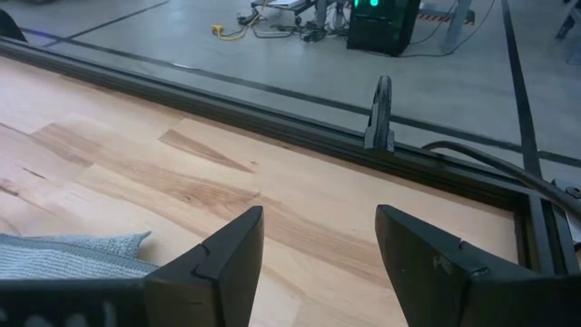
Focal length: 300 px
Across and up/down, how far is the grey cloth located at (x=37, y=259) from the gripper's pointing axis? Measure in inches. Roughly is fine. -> It's 6 in left and 2 in down.
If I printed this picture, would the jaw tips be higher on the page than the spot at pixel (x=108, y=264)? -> Yes.
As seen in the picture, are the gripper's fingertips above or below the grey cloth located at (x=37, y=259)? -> The gripper's fingertips appear above the grey cloth located at (x=37, y=259) in the picture.
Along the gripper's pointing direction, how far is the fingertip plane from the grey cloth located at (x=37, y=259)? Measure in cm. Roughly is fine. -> 4 cm forward.
